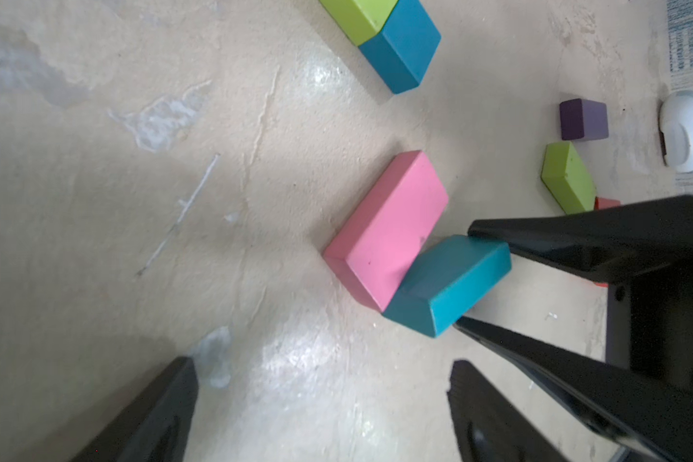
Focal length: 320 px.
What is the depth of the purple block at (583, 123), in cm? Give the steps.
Real size ≈ 3.0 cm
Edges: (582, 99), (585, 141)
Size in pixels = √((585 - 582)² + (141 - 99)²) = 42 px
Depth = focal length · real size / size in pixels = 320 · 3.0 / 42 = 22.9 cm
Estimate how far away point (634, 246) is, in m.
0.131
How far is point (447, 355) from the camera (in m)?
0.158
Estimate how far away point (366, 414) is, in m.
0.130
